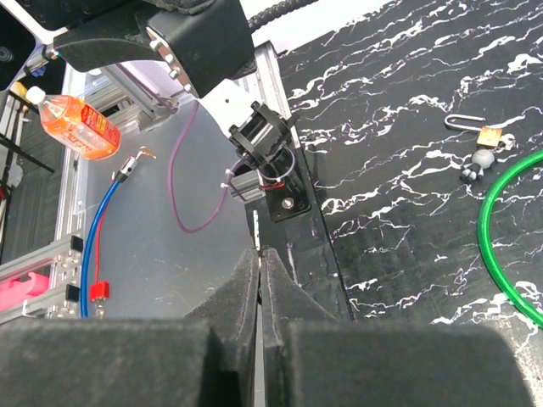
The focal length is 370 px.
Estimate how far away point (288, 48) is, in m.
0.770
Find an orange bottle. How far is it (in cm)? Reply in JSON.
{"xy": [78, 126], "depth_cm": 75.7}
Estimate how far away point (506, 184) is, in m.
0.487
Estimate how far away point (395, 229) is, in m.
0.522
